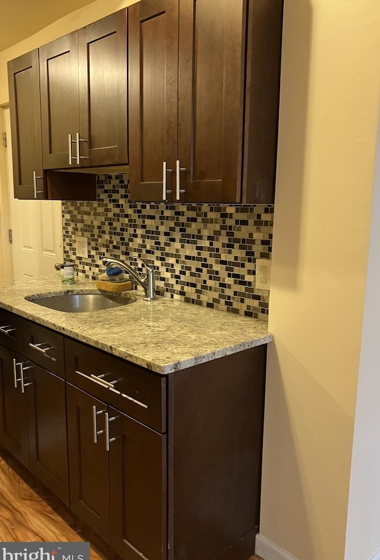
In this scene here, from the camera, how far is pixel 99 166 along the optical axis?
77.5 inches

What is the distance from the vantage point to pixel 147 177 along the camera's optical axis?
5.69 ft

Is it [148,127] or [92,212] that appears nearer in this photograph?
[148,127]

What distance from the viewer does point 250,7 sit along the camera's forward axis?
1.36 meters

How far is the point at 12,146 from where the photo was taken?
2527 mm

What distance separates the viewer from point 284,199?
5.03ft

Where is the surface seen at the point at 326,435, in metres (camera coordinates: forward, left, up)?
(1.48, -0.46, -0.53)

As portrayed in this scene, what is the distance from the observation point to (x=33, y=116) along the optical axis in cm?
233

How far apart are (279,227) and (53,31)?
2317 mm

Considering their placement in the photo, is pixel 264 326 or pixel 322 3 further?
pixel 264 326

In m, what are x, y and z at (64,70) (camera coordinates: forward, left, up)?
(2.09, 0.60, 0.99)

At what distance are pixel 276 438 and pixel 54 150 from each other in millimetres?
1706

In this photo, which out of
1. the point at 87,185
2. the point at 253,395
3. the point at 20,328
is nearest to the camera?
the point at 253,395

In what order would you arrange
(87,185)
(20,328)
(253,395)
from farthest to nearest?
(87,185) > (20,328) > (253,395)

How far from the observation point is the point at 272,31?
1.44m

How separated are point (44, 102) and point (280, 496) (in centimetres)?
211

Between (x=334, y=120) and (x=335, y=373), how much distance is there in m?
0.81

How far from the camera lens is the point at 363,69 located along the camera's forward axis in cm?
128

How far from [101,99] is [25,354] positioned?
118 centimetres

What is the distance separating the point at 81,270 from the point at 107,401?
1.46 metres

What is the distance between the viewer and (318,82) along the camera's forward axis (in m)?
1.40

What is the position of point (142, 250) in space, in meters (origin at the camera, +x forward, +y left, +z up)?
(2.37, 0.25, 0.16)

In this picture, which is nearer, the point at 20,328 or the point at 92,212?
the point at 20,328
